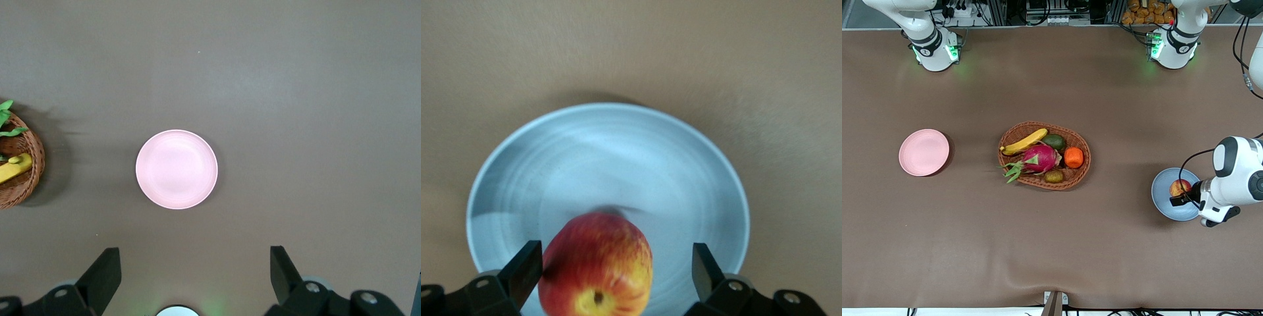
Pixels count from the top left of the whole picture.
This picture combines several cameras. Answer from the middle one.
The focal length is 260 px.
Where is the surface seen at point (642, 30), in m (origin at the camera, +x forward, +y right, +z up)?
(0.165, 0.006, 0.084)

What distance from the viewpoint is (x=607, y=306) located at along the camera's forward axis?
13.1 cm

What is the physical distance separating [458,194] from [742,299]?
206 mm

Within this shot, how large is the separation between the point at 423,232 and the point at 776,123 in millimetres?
291

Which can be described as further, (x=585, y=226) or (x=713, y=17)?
(x=713, y=17)

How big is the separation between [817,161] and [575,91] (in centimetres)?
19.1

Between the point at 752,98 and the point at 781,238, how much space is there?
12.6cm

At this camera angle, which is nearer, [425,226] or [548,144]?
[548,144]

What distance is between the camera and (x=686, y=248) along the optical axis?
0.673 feet

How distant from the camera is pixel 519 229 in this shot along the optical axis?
0.195 metres

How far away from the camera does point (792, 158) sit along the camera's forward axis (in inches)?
7.73

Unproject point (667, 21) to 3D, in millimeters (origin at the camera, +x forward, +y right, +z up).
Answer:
(163, 22, 90)

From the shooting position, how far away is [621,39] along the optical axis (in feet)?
0.544

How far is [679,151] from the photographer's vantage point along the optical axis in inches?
6.89

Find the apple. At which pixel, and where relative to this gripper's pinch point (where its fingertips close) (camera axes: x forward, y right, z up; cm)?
[597,265], offset (-3.5, -0.8, 0.9)

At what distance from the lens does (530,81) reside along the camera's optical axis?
17.2 centimetres

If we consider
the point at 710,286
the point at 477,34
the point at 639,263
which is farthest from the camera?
the point at 477,34

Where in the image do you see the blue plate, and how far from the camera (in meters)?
(684, 171), 0.181 meters

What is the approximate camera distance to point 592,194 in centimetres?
19.2
